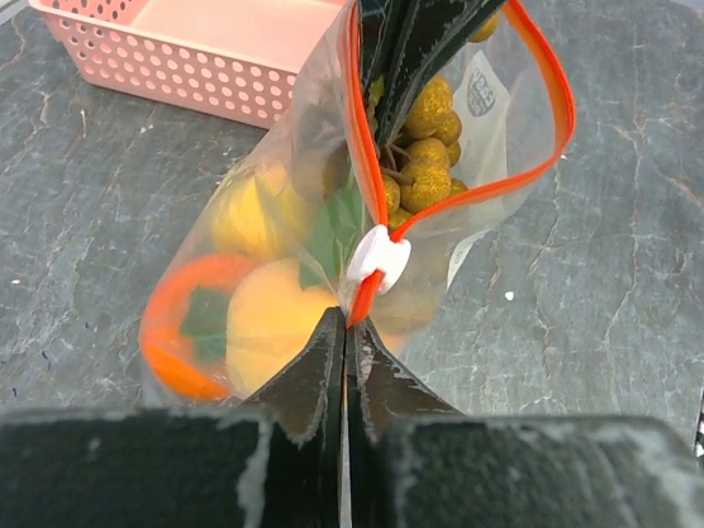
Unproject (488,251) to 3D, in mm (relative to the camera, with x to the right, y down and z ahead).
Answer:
(109, -10, 395)

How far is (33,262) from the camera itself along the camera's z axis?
36.6cm

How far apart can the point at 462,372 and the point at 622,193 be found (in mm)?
228

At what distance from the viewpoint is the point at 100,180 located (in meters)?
0.40

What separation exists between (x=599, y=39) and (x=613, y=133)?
138 mm

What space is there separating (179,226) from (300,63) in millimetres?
208

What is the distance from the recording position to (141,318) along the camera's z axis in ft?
1.15

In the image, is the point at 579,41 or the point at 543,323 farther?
the point at 579,41

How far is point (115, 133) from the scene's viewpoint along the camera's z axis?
0.43 m

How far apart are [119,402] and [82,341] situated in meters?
0.05

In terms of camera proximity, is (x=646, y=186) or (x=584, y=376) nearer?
(x=584, y=376)

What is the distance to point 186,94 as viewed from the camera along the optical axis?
1.387 ft

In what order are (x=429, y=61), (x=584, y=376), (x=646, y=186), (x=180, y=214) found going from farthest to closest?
1. (x=646, y=186)
2. (x=180, y=214)
3. (x=584, y=376)
4. (x=429, y=61)

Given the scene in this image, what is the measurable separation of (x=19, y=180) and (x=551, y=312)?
1.431 feet

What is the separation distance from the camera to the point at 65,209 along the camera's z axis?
389mm

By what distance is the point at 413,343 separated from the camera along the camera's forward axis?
0.35m

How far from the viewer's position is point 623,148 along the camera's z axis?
1.495ft

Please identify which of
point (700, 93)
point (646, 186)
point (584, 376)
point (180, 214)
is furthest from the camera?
point (700, 93)

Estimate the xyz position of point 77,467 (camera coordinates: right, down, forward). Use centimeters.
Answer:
(-1.7, 1.3, 3.1)

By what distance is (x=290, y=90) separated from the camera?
38.2cm

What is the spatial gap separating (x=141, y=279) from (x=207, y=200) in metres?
0.08

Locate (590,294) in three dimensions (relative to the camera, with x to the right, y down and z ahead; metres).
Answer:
(0.185, 0.024, 0.382)

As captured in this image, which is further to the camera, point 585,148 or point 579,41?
point 579,41
